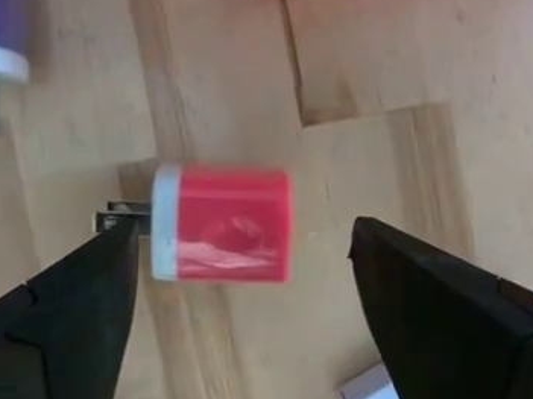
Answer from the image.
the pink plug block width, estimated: 3.5 centimetres
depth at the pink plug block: 12.3 centimetres
